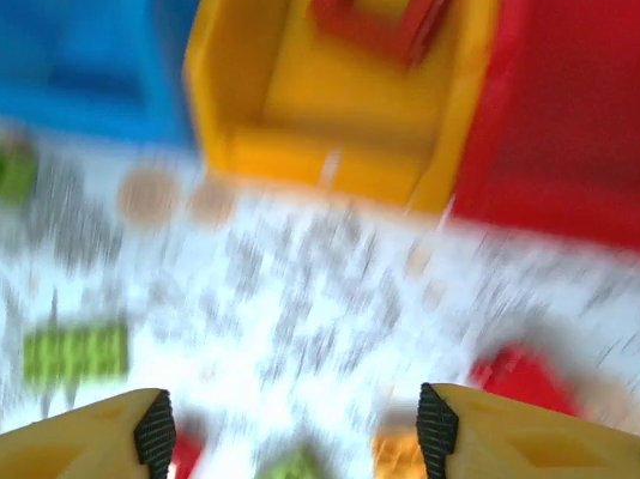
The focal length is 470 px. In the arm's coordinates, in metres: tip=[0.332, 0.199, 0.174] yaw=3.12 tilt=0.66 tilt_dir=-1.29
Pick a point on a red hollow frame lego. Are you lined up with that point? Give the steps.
Red hollow frame lego: at (402, 38)
Where the gripper would land, going straight down: (360, 350)
Gap right in the picture ≈ 0.030 m
Gap up in the picture ≈ 0.152 m
Picture right, in the arm's axes = (cos(yaw), sin(yaw)) = (cos(3.12), sin(3.12)) = (-1.000, 0.022)
Picture up, in the arm's axes = (-sin(yaw), cos(yaw)) = (-0.022, -1.000)
Move = gap right × picture right + gap up × picture up = 0.030 × (-1.000, 0.022) + 0.152 × (-0.022, -1.000) = (-0.033, -0.151) m
Goal = tip + move = (0.332, 0.199) + (-0.033, -0.151) = (0.299, 0.048) m
Distance to move = √((-0.033)² + (-0.151)²) = 0.155 m
Lined up (within 0.02 m)? 0.155 ≥ 0.02, so no
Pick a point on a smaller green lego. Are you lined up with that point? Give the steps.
Smaller green lego: at (2, 173)
Where the gripper would land, going straight down: (360, 350)
Gap right in the picture ≈ -0.207 m
Gap up in the picture ≈ 0.107 m
Picture right, in the arm's axes = (cos(yaw), sin(yaw)) = (cos(3.12), sin(3.12)) = (-1.000, 0.022)
Picture up, in the arm's axes = (-sin(yaw), cos(yaw)) = (-0.022, -1.000)
Move = gap right × picture right + gap up × picture up = -0.207 × (-1.000, 0.022) + 0.107 × (-0.022, -1.000) = (0.205, -0.112) m
Goal = tip + move = (0.332, 0.199) + (0.205, -0.112) = (0.537, 0.087) m
Distance to move = √(0.205² + (-0.112)²) = 0.234 m
Lined up (within 0.02 m)? 0.234 ≥ 0.02, so no
